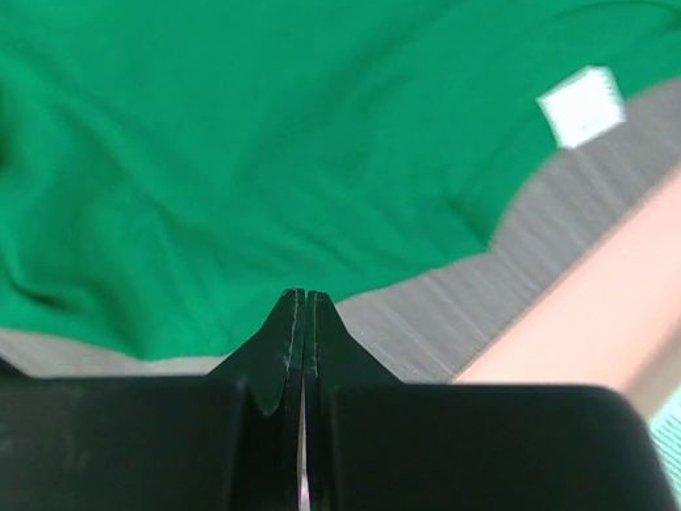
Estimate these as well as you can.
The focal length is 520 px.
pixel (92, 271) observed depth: 24.2 cm.
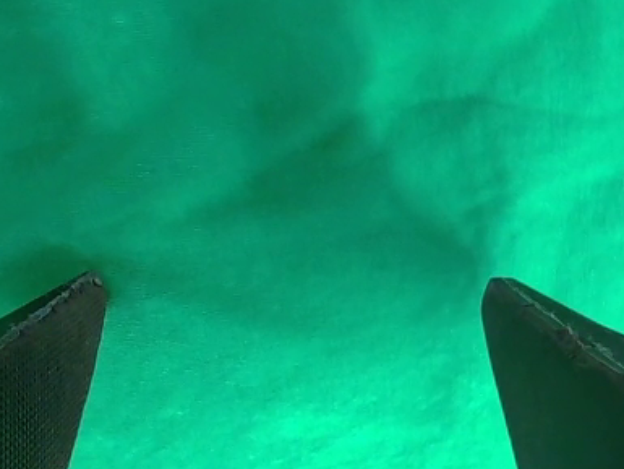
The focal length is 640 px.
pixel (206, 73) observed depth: 13.0 cm.
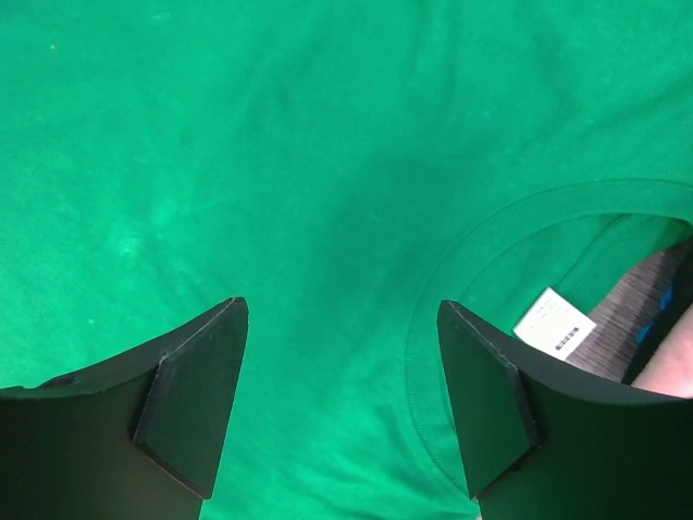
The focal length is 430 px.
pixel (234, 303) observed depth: 13.7 cm.
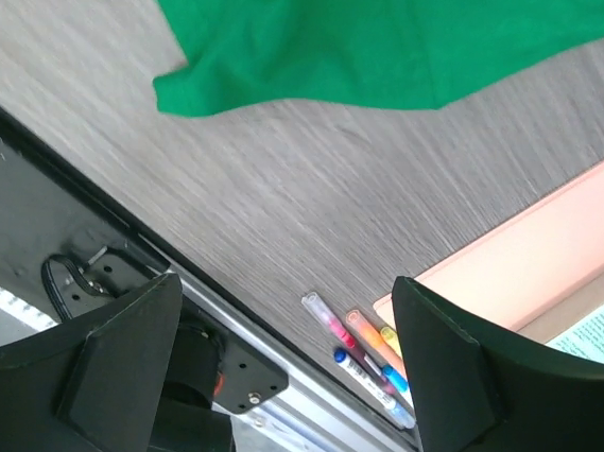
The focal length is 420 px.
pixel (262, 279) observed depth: 32.0 cm.
